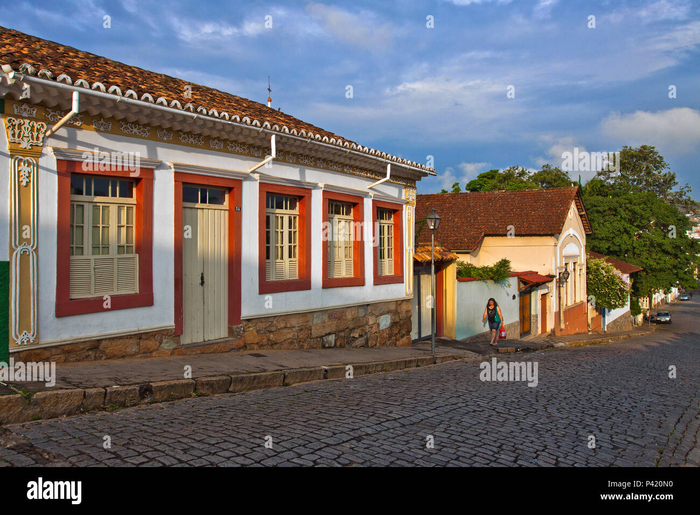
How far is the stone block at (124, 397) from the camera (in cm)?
572.3
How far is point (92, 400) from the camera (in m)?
5.508
